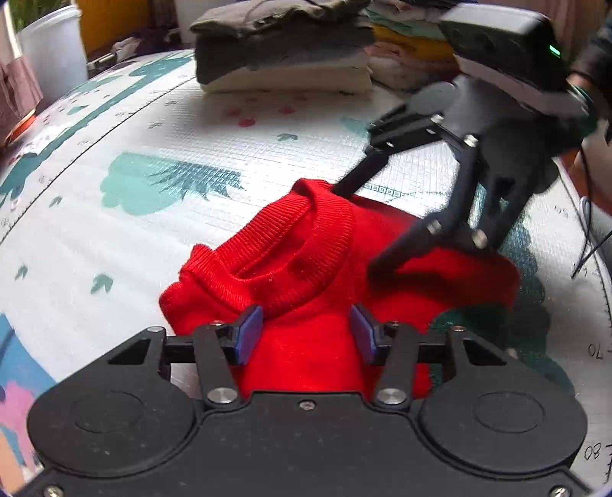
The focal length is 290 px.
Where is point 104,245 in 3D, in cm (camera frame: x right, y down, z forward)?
(-18.8, -0.1, 21.4)

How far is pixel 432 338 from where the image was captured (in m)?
0.092

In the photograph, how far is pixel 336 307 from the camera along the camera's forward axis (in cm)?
16.2

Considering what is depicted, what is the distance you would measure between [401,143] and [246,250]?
13.9cm

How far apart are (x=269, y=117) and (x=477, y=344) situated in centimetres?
37.6

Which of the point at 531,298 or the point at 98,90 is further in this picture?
the point at 98,90

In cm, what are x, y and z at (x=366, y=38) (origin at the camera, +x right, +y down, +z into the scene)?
(9.1, -32.5, 34.9)

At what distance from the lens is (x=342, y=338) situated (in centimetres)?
15.1

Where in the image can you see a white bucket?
(50, 41)

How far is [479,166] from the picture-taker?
146 millimetres

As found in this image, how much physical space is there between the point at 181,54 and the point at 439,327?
102.7cm

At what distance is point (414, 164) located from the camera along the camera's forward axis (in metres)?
0.303

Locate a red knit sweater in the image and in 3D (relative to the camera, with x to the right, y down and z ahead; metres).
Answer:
(306, 267), at (-0.001, 0.012, 0.159)

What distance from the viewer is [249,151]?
1.011 ft

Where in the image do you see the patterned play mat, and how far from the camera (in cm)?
(152, 133), 34.5 cm

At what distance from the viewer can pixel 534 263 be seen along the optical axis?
0.214 metres

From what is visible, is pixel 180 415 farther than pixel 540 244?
No

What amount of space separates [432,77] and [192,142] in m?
0.474

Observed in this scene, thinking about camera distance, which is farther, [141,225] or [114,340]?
[141,225]

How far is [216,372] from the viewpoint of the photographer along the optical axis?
0.226 ft
